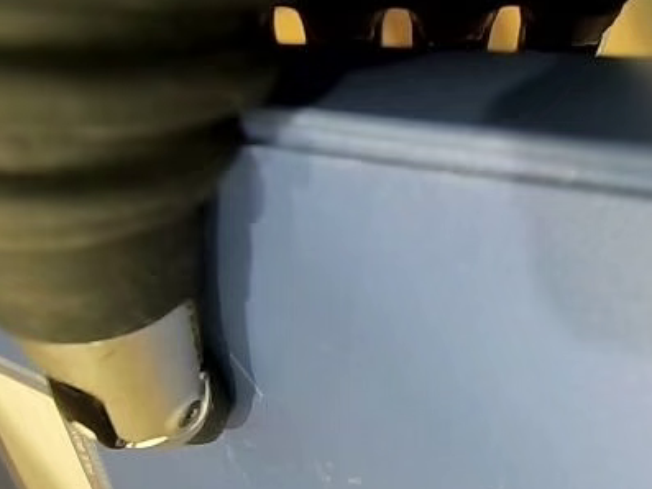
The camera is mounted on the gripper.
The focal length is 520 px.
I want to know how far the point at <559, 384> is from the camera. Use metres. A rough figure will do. 0.06
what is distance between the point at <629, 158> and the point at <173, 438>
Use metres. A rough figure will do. 0.09
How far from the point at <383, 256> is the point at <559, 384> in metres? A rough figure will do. 0.03
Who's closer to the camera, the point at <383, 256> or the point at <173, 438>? point at <383, 256>
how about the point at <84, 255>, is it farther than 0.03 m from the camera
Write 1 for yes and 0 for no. 1
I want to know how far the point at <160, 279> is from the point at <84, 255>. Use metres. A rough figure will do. 0.01
